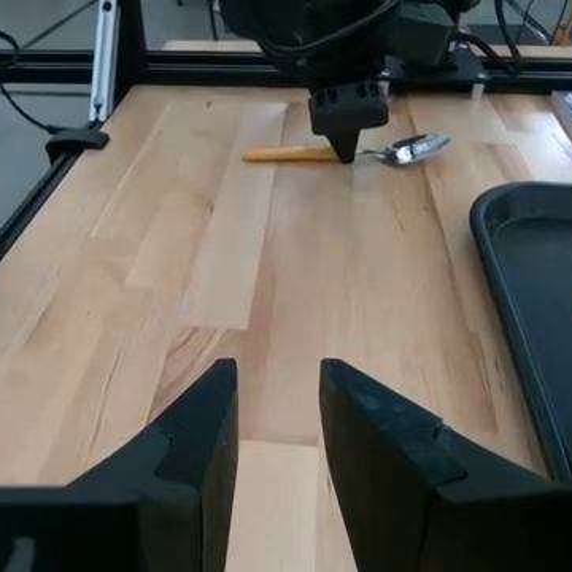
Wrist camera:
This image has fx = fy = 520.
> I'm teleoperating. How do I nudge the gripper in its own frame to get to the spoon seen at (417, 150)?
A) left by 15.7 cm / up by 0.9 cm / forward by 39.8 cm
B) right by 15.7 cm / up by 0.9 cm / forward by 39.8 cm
B
